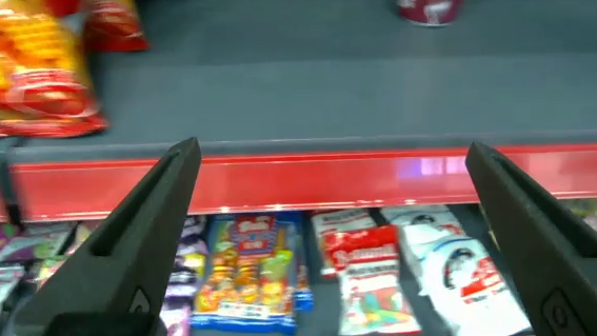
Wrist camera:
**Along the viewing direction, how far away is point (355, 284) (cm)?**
53.8 centimeters

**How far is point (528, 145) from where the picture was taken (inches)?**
9.0 inches

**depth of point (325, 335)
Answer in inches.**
20.3 inches

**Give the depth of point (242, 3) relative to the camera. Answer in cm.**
41.0 centimeters

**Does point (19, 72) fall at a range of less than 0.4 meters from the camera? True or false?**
true

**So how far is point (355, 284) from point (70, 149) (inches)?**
17.0 inches

